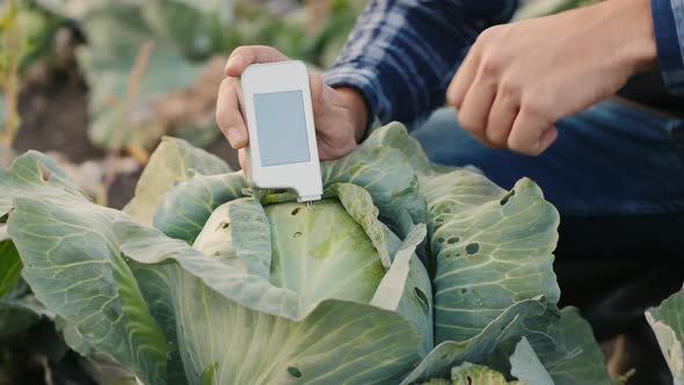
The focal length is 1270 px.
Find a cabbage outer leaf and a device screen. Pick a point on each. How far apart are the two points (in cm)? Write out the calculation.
Cabbage outer leaf: at (486, 251), depth ≈ 88.9 cm
Device screen: at (281, 128), depth ≈ 87.9 cm
Gap in the image plane ≈ 16.6 cm
Depth gap = 88.9 - 87.9 = 1.0 cm
Total distance = sqrt(gap in the image plane^2 + depth gap^2) = sqrt(16.6^2 + 1.0^2) = 16.6 cm
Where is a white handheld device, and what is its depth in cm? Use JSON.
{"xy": [281, 129], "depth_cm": 87.9}
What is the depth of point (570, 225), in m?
1.15
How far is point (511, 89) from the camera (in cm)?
91.6
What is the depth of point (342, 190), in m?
0.89
